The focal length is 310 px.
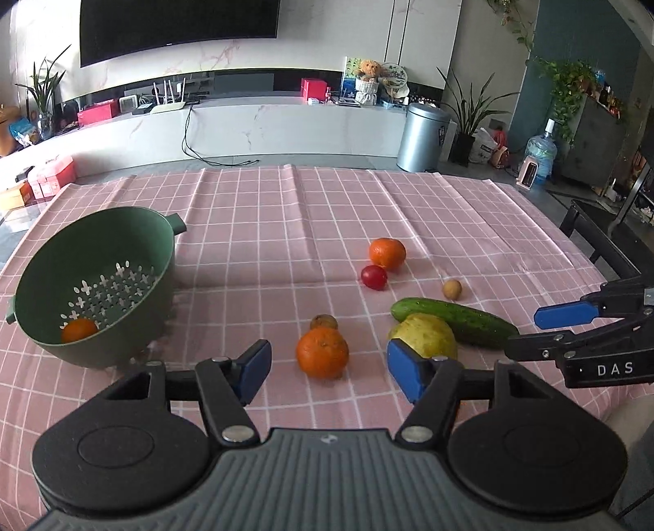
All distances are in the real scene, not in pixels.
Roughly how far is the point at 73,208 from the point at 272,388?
0.54 m

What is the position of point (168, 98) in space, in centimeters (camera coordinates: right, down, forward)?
(-93.9, -102.0, 139.0)

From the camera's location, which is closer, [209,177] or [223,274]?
[223,274]

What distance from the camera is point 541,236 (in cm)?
53.1

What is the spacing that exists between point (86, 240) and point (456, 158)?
2.19m

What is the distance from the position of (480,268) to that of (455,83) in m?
2.00

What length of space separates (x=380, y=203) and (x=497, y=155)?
209.1 cm

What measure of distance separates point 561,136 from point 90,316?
3.13 metres

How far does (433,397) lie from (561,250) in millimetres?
627

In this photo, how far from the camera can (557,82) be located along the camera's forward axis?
1658 millimetres

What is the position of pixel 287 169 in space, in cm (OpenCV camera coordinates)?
(-8.2, -20.6, 58.1)

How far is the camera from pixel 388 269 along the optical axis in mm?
378

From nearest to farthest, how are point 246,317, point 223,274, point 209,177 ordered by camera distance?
point 246,317 < point 223,274 < point 209,177

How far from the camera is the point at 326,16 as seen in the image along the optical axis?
4.324 feet

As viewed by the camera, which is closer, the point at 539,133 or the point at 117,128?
the point at 117,128

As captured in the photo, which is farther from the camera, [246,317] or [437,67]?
[437,67]

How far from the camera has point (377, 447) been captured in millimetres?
53

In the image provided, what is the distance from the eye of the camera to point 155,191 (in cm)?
48.7

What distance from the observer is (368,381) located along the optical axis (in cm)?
27.3

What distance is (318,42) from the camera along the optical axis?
143.8 centimetres

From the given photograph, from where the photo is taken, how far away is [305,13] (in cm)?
128.3

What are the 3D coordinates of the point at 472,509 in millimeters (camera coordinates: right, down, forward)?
(23, 38, 34)

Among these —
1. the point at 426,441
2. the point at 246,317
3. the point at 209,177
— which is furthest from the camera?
the point at 209,177
